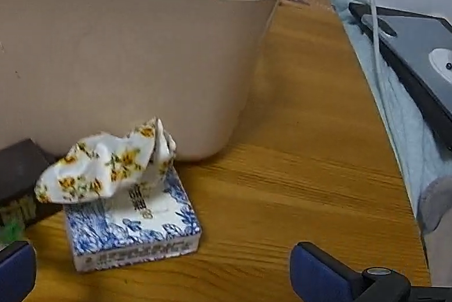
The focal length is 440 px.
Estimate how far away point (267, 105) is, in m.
0.33
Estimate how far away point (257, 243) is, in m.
0.23
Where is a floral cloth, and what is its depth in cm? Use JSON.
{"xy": [105, 164], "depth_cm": 18.7}
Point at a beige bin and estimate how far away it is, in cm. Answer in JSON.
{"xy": [53, 22], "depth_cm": 18.2}
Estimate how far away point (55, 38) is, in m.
0.19
